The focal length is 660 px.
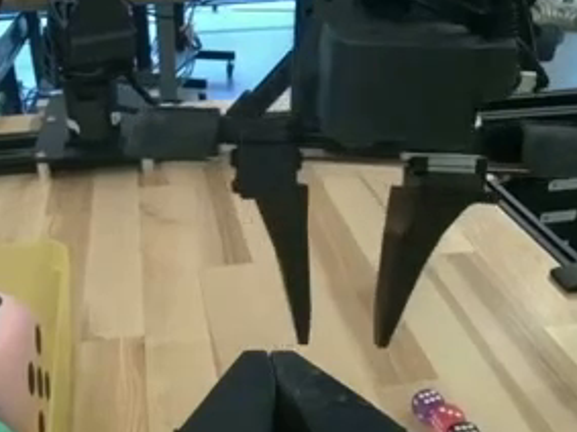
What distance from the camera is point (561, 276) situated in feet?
1.65

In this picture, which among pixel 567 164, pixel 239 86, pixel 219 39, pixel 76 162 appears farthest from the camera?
pixel 219 39

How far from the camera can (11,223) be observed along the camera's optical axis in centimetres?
57.2

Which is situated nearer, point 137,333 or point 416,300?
point 137,333

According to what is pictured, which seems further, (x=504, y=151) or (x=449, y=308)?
(x=449, y=308)

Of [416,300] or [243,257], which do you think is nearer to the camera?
[416,300]

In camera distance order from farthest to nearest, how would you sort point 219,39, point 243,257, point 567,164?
1. point 219,39
2. point 243,257
3. point 567,164

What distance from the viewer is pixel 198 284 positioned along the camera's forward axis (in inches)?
19.51

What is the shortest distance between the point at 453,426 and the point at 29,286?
266 mm

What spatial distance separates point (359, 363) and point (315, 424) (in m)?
0.35

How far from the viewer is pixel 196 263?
51.9 cm

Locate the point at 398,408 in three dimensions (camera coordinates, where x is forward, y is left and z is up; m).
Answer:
(0.386, -0.063, -0.112)

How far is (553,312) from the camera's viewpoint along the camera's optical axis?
1.546 ft

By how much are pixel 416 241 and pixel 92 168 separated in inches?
18.87

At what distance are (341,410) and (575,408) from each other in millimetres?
358

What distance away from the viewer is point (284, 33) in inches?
154.17

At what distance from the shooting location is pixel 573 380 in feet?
1.35

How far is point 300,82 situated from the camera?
265 mm

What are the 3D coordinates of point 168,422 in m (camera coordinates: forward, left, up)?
(0.368, 0.069, -0.119)

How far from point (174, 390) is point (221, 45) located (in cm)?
348.6

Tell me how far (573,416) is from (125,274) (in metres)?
0.32

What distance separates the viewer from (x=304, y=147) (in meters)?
0.27

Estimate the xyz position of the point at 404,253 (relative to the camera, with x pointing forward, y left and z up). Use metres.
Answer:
(0.281, -0.047, -0.016)
